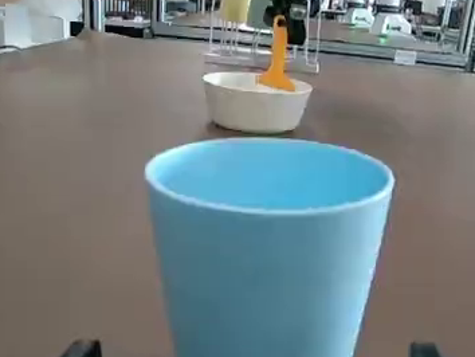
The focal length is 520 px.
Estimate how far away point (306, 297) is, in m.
0.139
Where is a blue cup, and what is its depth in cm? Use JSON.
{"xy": [267, 286], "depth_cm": 13.5}
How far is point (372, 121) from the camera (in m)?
0.647
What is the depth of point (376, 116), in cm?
68.6
